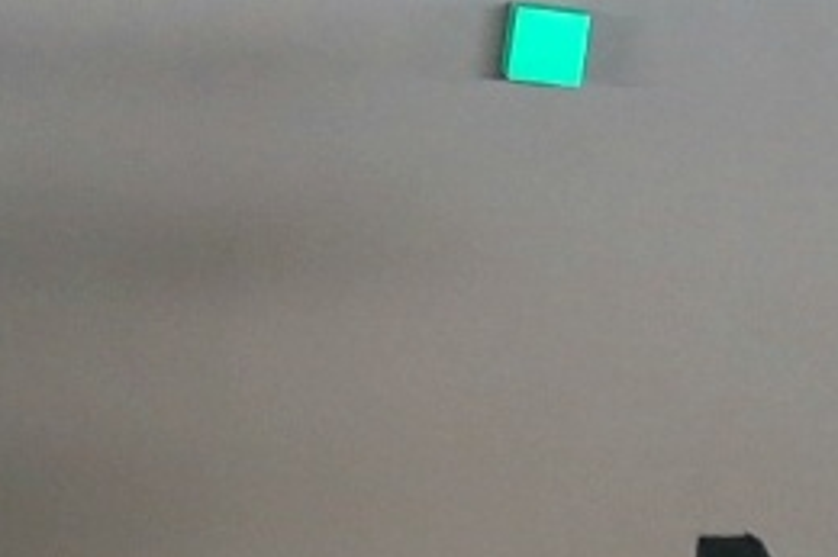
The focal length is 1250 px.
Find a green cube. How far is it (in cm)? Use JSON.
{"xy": [549, 40], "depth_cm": 58.9}
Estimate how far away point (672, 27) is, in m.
0.620
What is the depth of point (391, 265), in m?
0.639
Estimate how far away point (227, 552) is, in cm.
66.5
